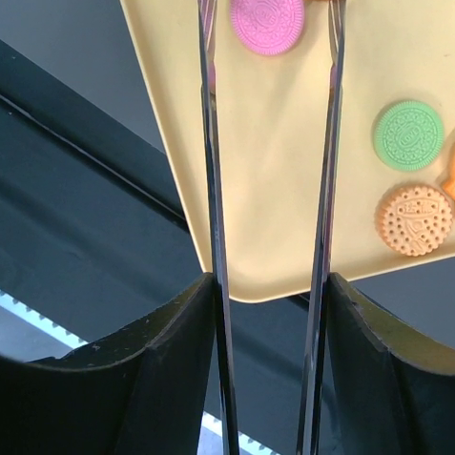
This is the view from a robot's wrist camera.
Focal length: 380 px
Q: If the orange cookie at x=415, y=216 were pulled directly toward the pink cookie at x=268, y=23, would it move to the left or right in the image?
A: left
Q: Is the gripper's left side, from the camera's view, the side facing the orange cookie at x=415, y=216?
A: no
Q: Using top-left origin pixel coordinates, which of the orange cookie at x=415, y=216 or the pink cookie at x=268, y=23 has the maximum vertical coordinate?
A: the orange cookie
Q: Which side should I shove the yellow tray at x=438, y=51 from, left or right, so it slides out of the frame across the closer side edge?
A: left
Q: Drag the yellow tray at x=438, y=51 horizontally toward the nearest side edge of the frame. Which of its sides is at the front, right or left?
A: right
